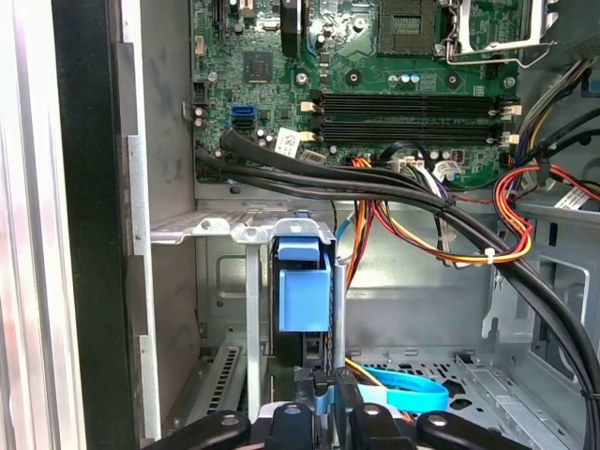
Measure the straight-line distance from point (477,200) to point (500,264). Use centimeters.
8.1

Depth of point (378,196) from the viewer (centimeters)?
22.6

Which of point (500,264) and point (348,125) is the camera farther from?
point (348,125)

